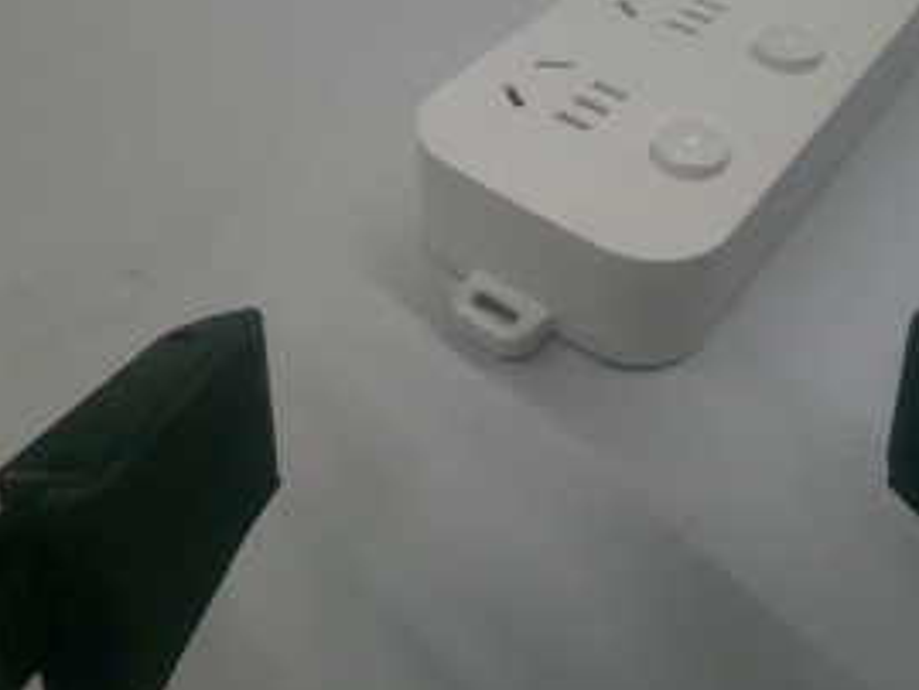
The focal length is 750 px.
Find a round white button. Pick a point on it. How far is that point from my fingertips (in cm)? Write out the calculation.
Where the fingertips would meet: pixel (556, 340), depth ≈ 11.2 cm
Round white button: pixel (688, 148), depth ≈ 13.7 cm
Ahead = object depth − fingertip depth = 13.7 − 11.2 = 2.5 cm
Right of the fingertips ≈ 2.6 cm
Down from the fingertips ≈ -3.4 cm
Straight-line distance = √(ahead² + right² + down²) = √(2.5² + 2.6² + (-3.4)²) = 5.0 cm
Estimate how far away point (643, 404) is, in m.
0.141
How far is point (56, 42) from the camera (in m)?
0.218
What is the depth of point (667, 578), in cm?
12.1
